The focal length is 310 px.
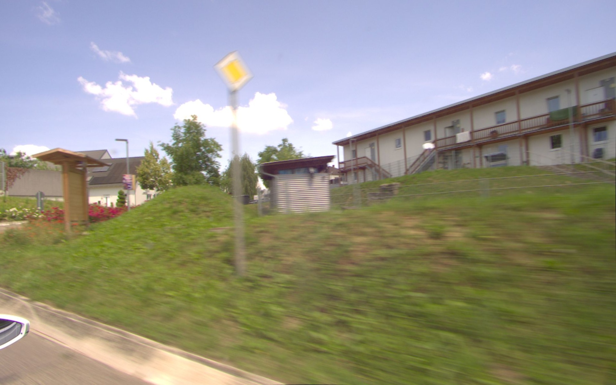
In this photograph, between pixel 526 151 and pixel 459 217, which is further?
pixel 526 151

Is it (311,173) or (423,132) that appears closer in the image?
(311,173)

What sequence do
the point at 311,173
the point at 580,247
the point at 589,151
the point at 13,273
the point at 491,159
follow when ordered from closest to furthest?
the point at 580,247 < the point at 13,273 < the point at 311,173 < the point at 589,151 < the point at 491,159

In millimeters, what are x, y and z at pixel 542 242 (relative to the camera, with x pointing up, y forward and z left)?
(-427, 3180, -2359)

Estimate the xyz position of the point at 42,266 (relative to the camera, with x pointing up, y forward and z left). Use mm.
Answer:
(-1153, 5560, 4699)

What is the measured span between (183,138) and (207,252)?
21.7 meters

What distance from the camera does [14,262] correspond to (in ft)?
20.0

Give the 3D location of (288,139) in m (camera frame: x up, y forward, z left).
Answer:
(6.88, 38.14, 2.37)

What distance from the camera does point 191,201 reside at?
9100mm

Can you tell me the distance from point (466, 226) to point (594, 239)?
111 centimetres

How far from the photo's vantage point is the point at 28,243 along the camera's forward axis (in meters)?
8.16

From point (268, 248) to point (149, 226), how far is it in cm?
430

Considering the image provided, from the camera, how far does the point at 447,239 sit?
141 inches

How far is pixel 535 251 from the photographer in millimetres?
3125

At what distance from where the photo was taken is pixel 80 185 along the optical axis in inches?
429

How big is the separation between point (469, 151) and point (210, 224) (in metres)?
28.4

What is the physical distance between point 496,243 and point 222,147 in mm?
25530

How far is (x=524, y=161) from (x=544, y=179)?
16.0 feet

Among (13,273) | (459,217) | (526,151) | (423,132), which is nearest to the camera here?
(459,217)

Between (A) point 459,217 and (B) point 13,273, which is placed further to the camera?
(B) point 13,273

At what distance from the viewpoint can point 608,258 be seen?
2.82 m

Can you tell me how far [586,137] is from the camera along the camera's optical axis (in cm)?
2269

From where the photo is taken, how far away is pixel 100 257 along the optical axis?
574 centimetres
